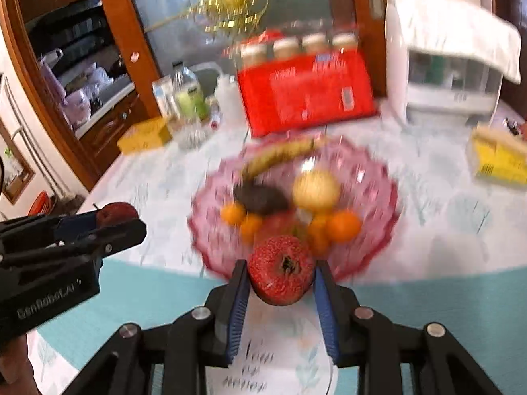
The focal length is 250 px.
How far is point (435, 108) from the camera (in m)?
0.389
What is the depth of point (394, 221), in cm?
25.3
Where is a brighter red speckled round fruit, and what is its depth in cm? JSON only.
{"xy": [281, 265], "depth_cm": 10.3}
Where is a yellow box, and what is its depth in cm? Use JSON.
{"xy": [147, 135], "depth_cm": 59.2}
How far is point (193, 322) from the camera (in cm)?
6.8
